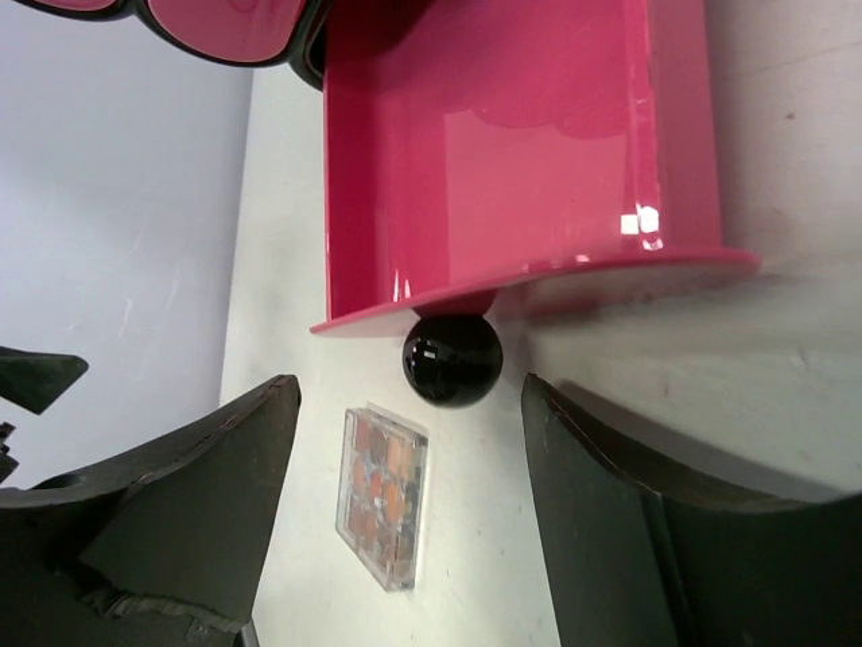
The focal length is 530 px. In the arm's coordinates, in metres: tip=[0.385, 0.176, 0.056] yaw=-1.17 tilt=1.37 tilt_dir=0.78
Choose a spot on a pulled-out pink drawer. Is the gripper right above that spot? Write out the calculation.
Pulled-out pink drawer: pixel (499, 148)
Where the gripper would land: (430, 392)
Error right in the image ≈ 0.011 m
Error up in the image ≈ 0.081 m
Image right, in the arm's axes = (cos(yaw), sin(yaw)) = (cos(-1.17), sin(-1.17)) = (0.390, -0.921)
Image up, in the arm's axes = (-sin(yaw), cos(yaw)) = (0.921, 0.390)
Move = error right × image right + error up × image up = 0.011 × (0.390, -0.921) + 0.081 × (0.921, 0.390) = (0.079, 0.021) m
Goal = tip + move = (0.385, 0.176) + (0.079, 0.021) = (0.464, 0.197) m
Length of the move = √(0.079² + 0.021²) = 0.082 m
Lined up (within 0.02 m)? 0.082 ≥ 0.02, so no
